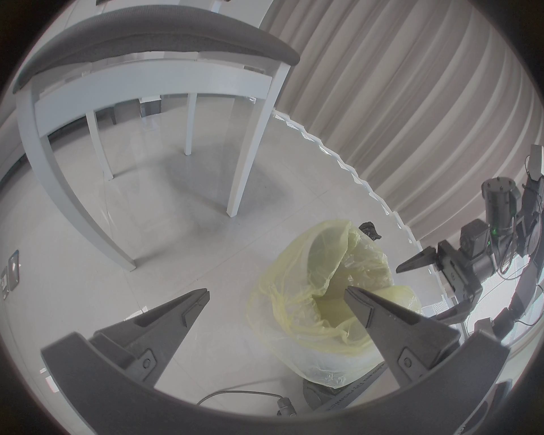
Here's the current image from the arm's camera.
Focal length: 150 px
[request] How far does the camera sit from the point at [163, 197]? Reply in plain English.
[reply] The camera is 0.425 m from the point at [163, 197].
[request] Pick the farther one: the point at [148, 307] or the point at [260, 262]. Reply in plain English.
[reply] The point at [260, 262] is the more distant one.
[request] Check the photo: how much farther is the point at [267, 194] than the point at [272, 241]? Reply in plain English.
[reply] Depth difference is 0.120 m.
